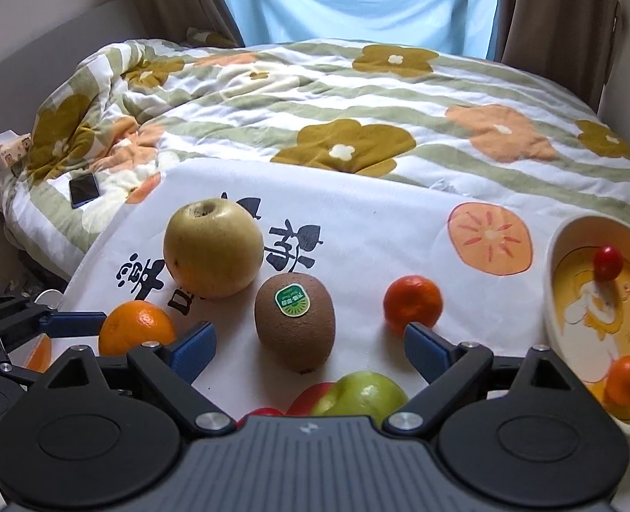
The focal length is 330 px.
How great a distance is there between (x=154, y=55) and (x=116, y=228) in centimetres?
119.4

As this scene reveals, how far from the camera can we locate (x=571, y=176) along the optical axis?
0.561 m

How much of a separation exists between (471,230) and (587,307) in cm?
12.5

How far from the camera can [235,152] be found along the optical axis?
0.695 m

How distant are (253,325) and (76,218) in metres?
0.615

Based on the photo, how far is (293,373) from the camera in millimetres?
201

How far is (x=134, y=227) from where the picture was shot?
0.291 metres

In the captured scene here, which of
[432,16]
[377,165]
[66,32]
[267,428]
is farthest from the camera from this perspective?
[432,16]

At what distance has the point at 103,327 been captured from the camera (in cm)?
18.1

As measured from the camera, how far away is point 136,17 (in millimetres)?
1097

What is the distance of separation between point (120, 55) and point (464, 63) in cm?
113.0

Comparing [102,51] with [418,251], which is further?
[102,51]

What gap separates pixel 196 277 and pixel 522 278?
0.805 feet

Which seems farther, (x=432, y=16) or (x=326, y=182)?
(x=432, y=16)

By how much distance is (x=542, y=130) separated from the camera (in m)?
0.667

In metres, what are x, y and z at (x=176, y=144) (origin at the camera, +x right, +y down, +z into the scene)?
(-0.350, -0.282, 0.749)

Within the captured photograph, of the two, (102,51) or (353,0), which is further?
(353,0)

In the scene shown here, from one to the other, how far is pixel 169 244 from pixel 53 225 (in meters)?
0.629

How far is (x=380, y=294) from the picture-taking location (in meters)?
0.231

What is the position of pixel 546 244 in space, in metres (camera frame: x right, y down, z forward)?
(0.208, -0.010, 0.243)

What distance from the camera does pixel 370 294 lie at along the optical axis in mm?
232

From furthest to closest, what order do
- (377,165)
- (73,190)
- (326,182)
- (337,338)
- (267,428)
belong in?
(73,190), (377,165), (326,182), (337,338), (267,428)

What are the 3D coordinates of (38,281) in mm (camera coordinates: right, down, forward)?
(-1094, 107, 961)
